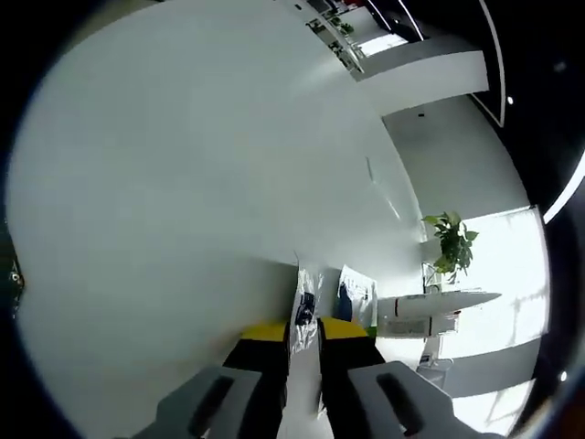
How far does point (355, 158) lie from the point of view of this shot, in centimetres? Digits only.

27.9

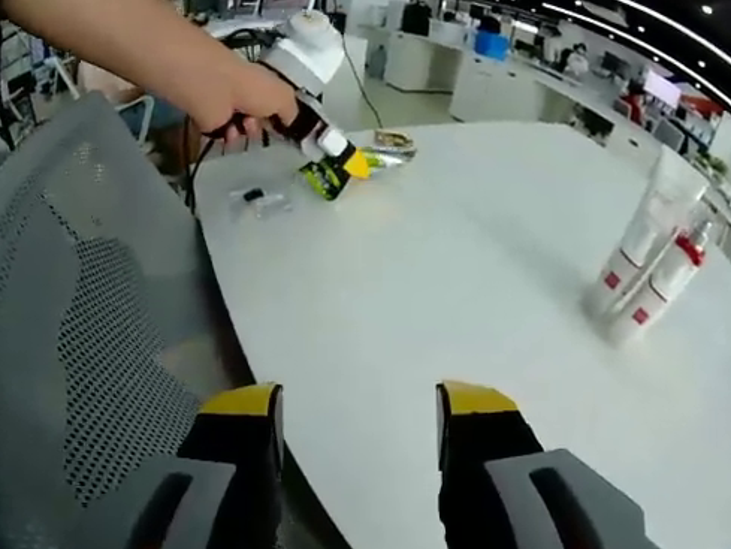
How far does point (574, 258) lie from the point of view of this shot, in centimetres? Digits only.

34.2

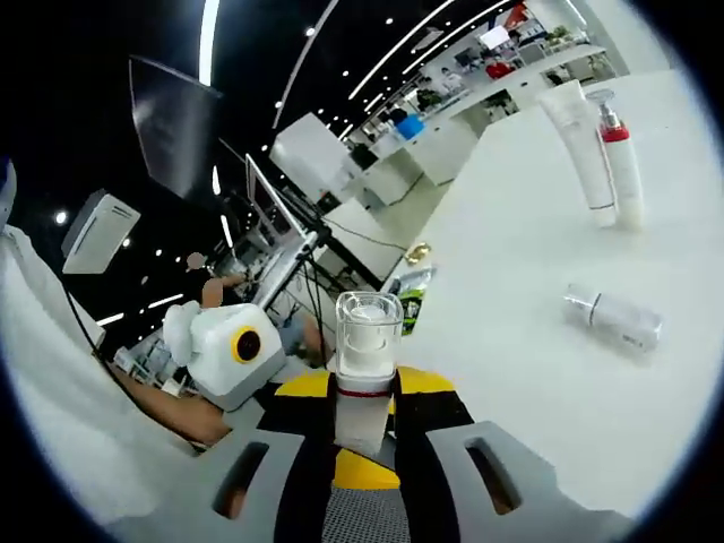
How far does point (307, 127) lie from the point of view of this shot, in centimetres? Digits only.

418.4

